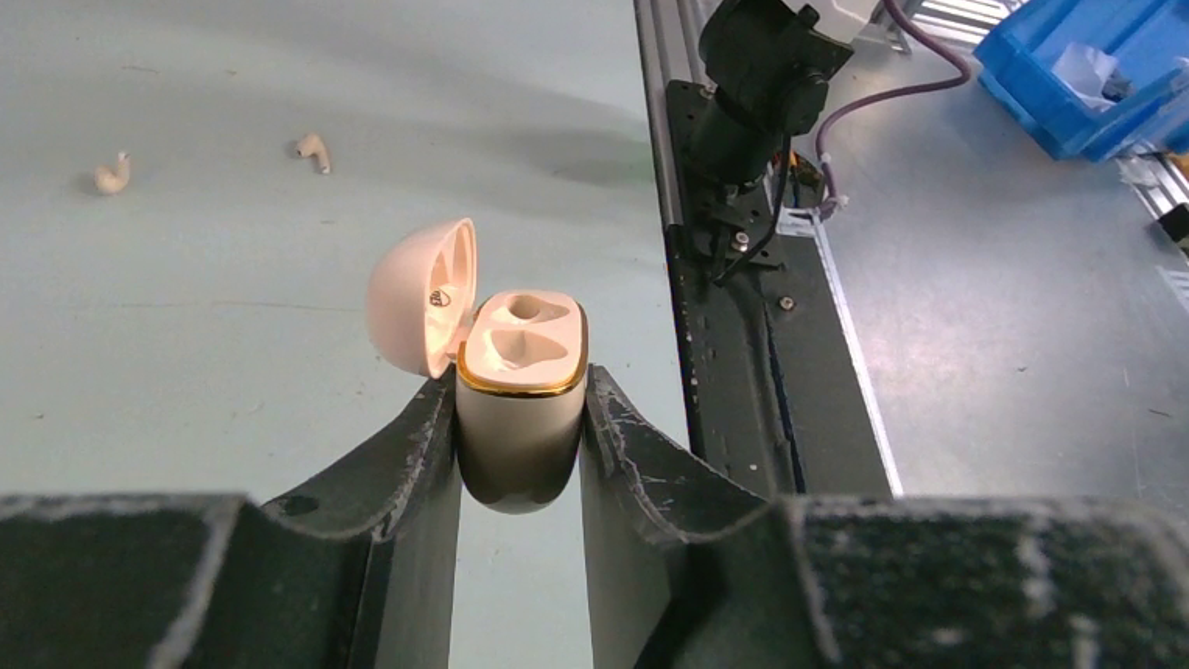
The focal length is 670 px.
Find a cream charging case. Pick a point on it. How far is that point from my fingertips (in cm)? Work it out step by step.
Where the fingertips would meet: pixel (526, 382), depth ≈ 14.9 cm
Cream charging case: pixel (512, 341), depth ≈ 11.5 cm
Ahead = object depth − fingertip depth = 11.5 − 14.9 = -3.4 cm
Right of the fingertips ≈ -0.2 cm
Down from the fingertips ≈ -1.1 cm
Distance = √(ahead² + right² + down²) = √((-3.4)² + (-0.2)² + (-1.1)²) = 3.6 cm
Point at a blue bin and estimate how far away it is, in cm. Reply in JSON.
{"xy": [1118, 14], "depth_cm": 70.4}
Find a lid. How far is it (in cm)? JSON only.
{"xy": [420, 283], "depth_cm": 10.9}
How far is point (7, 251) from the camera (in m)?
0.374
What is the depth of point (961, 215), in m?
0.575
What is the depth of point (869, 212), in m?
0.551
